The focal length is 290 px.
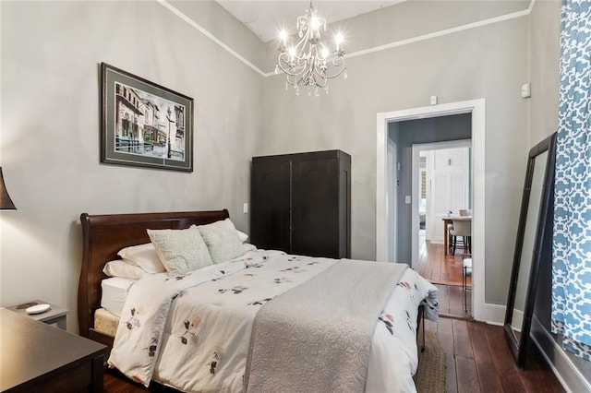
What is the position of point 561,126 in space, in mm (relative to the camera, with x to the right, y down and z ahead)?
(1700, -445, 1871)

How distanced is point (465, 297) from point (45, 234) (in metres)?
4.03

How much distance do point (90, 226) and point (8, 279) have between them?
1.62 ft

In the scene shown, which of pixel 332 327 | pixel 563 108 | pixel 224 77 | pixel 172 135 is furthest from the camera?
pixel 224 77

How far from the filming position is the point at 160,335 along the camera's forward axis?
5.56 ft

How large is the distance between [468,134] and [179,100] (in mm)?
3964

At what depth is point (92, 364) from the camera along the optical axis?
41.9 inches

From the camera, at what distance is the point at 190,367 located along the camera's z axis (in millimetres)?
1604

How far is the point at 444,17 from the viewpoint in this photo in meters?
3.21

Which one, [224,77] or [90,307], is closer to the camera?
[90,307]

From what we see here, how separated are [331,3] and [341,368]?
3.72 m

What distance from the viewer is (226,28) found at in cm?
350

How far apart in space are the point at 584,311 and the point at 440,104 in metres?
2.29

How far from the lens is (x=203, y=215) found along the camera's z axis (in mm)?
3016

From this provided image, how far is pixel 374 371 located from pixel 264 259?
1.57 m

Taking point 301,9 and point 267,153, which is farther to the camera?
point 267,153

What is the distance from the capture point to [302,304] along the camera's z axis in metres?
1.52

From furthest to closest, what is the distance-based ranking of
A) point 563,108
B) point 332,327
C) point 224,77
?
point 224,77
point 563,108
point 332,327

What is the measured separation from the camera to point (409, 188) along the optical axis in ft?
16.0

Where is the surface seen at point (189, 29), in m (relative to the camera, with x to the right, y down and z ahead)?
(-1.08, -1.70, 2.99)

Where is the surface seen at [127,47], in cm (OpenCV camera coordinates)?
(-137, -122, 239)

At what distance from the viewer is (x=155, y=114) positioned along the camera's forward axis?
103 inches
